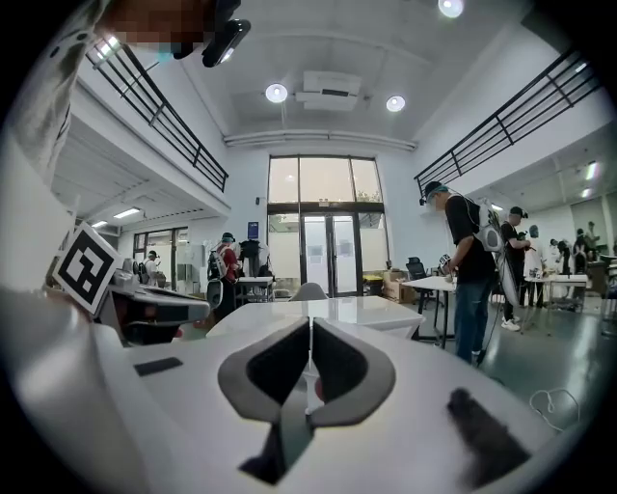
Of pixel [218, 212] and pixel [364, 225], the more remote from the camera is pixel [364, 225].
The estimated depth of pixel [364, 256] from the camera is 413 cm.
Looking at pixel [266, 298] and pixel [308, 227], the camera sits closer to pixel [266, 298].
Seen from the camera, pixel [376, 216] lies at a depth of 425 cm.
